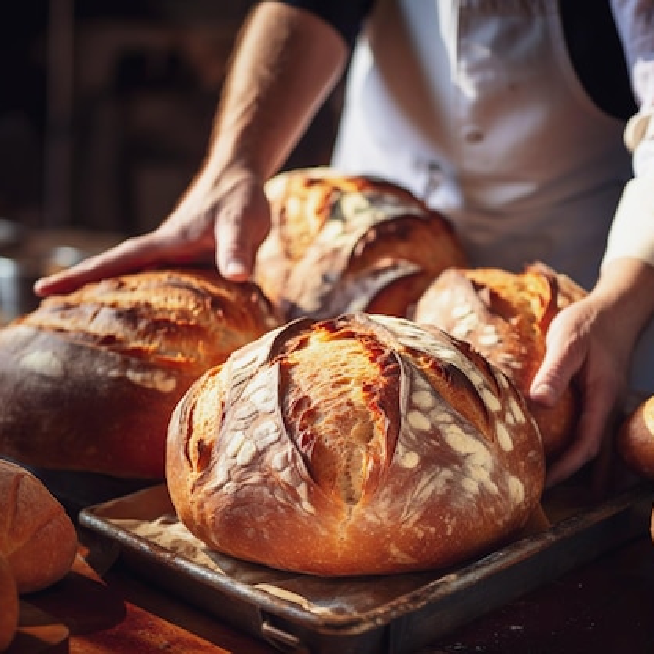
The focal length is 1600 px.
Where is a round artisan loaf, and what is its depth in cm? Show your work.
Location: (356, 451)
Edges: (170, 448), (541, 451)
Size in pixels = sqrt((541 - 170)^2 + (451 - 448)^2) = 371 px
Actual size: about 25.6 cm
Depth = focal length * actual size / size in pixels = 1600 * 25.6 / 371 = 110.4 cm
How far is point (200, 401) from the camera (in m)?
1.170
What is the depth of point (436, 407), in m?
1.105
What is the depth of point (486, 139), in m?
1.579
